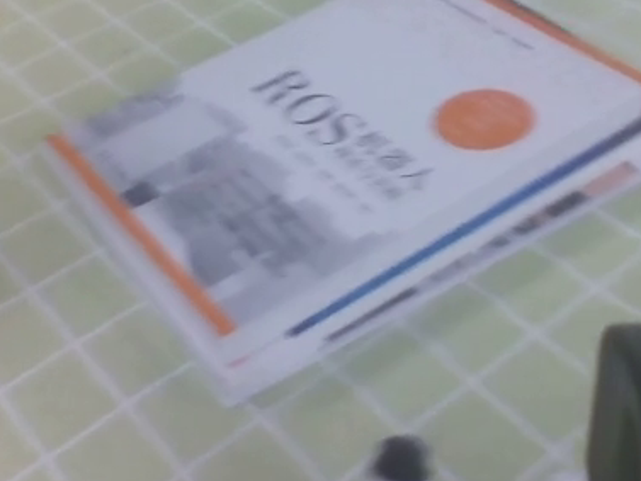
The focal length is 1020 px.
Q: what is distance between the spot at [383, 318] and the spot at [572, 99]
(in millimetres) Number only.
A: 153
Q: need distance the spot at [60, 286] to the spot at [480, 157]
(in millimetres) Number only.
A: 217
Q: Let me know the depth of the spot at [177, 82]. (in millimetres) Number only.
A: 569
Q: Range to the spot at [60, 286] in millimetres? Number only.
A: 513
Q: What distance separates the spot at [480, 157] from the camera in millimetres? Number only.
A: 498
Q: Distance of the spot at [381, 306] from the lens in millimetres? Number only.
A: 478
